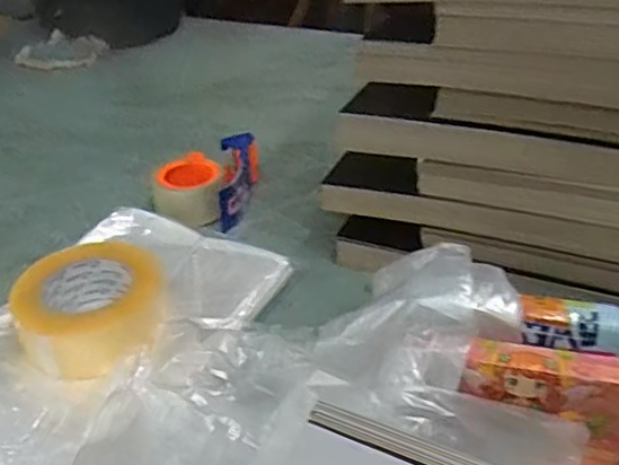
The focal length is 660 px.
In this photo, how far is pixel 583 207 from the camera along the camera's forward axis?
61.5 cm

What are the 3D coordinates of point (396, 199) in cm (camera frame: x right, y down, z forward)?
(8.7, -3.3, 67.1)

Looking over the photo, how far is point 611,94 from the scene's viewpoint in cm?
56.6

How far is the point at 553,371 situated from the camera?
43.2cm

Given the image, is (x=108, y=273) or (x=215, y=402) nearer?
(x=215, y=402)

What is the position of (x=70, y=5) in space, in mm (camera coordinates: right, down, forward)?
(-527, -502, 1438)

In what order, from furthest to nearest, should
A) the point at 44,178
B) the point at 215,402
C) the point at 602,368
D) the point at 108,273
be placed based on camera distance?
1. the point at 44,178
2. the point at 108,273
3. the point at 215,402
4. the point at 602,368

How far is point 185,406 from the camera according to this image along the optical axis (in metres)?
0.49

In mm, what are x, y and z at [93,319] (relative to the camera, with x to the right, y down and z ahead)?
(-192, 78, 579)

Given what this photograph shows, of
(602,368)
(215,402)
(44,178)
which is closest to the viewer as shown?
(602,368)

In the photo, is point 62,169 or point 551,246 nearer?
point 551,246

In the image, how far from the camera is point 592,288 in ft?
2.12

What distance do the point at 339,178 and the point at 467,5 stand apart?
209 millimetres

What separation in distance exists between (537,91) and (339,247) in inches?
10.13

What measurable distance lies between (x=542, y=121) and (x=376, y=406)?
0.31m

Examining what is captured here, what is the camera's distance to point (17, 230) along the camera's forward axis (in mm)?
798

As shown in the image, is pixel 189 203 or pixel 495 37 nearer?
pixel 495 37

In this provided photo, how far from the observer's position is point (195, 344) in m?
0.51

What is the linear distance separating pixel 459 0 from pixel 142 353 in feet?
1.29

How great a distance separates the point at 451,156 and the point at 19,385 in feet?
1.41

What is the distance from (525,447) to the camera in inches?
17.23

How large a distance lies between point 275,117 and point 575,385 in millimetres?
765

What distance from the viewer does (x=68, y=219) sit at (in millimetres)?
836
